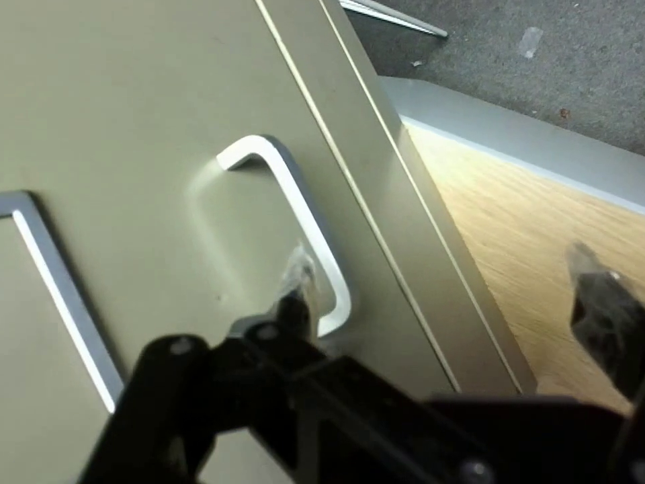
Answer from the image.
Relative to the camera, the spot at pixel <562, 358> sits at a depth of 39.3 cm.
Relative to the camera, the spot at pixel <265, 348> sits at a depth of 11.1 cm.
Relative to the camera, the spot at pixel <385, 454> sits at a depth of 7.5 cm.
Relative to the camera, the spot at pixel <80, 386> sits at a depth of 15.6 cm.
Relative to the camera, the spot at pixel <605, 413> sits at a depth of 9.2 cm.
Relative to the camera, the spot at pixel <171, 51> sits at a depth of 24.2 cm.
